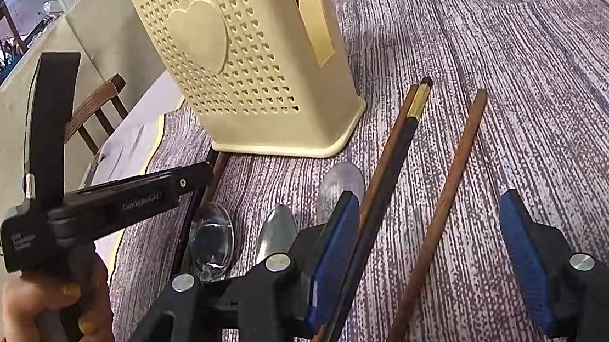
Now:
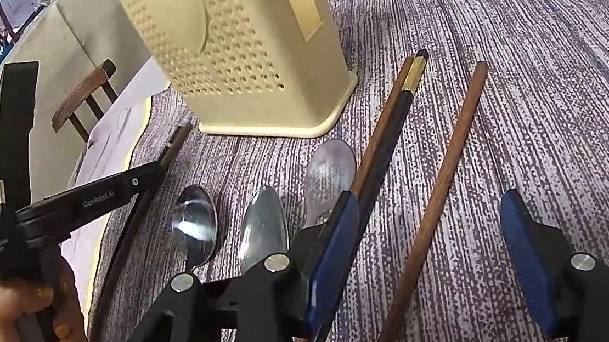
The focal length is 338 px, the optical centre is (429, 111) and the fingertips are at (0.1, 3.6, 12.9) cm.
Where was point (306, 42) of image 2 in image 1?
[321, 68]
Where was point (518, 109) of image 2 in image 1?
[515, 134]
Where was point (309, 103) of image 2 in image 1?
[322, 125]
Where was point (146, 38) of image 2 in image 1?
[164, 57]
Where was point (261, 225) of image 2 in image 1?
[276, 241]
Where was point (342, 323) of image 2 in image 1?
[351, 330]
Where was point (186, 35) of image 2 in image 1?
[205, 56]
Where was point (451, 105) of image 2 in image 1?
[452, 130]
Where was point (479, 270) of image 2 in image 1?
[477, 282]
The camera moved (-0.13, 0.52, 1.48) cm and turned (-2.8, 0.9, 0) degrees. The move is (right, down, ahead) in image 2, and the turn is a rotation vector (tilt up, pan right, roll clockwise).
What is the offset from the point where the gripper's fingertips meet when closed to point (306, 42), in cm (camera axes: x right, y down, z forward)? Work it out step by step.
In image 1: (321, 68)
Lens distortion: too large to triangulate
Depth: about 17.3 cm
Right of the camera: about -6.7 cm
Down from the camera: about -3.8 cm
Offset = (right, down, depth) - fingertips = (-6.7, -3.8, 17.3) - (0.1, 3.6, 12.9) = (-6.8, -7.4, 4.4) cm
Is that point where the fingertips would close? no
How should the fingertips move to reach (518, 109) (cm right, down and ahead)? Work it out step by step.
In image 1: (515, 134)
Lens distortion: small
Without the rotation = (515, 134) rotated by (2.8, -0.9, 0) degrees = (509, 117)
Shift in x = 509 - 518 = -9 px, too small to triangulate
Depth: about 18.3 cm
Right of the camera = (x - centre x) * depth / focal length = (518 - 429) * 18.3 / 338 = 4.8 cm
Down from the camera = (y - centre y) * depth / focal length = (109 - 111) * 18.3 / 338 = -0.1 cm
Offset = (right, down, depth) - fingertips = (4.8, -0.1, 18.3) - (0.1, 3.6, 12.9) = (4.7, -3.7, 5.4) cm
Is that point where the fingertips would close? no
